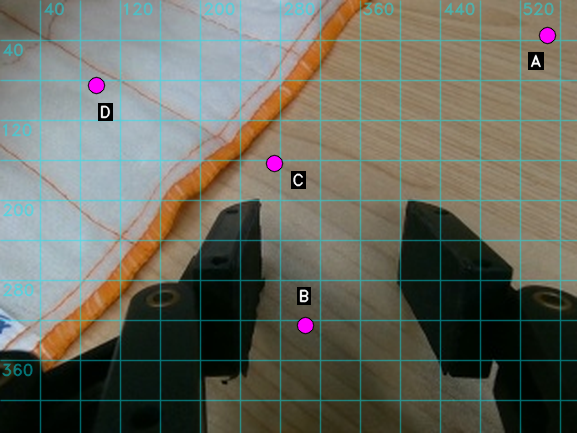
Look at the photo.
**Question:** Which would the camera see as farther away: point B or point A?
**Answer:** Point A.

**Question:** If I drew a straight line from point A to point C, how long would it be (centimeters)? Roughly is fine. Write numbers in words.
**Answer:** Twelve centimetres.

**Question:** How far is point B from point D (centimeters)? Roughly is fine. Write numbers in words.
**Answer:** Twelve centimetres.

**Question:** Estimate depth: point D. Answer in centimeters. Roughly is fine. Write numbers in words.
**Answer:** Fifteen centimetres.

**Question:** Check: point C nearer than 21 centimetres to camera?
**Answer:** Yes.

